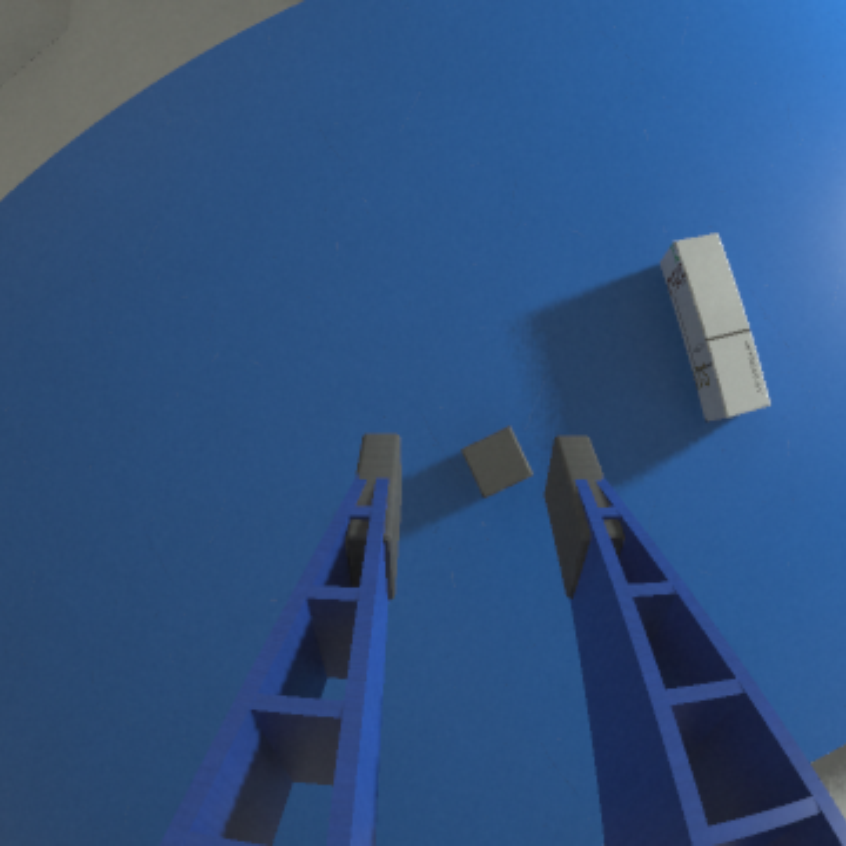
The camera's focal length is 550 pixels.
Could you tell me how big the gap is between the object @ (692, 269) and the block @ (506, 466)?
About 3 in.

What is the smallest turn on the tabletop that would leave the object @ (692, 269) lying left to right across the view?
About 77 deg.

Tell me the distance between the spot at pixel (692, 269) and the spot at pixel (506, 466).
About 5 in.

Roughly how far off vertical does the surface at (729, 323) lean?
About 90 deg.

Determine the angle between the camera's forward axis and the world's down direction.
About 11 deg.

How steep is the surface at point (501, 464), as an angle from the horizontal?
About 0 deg.

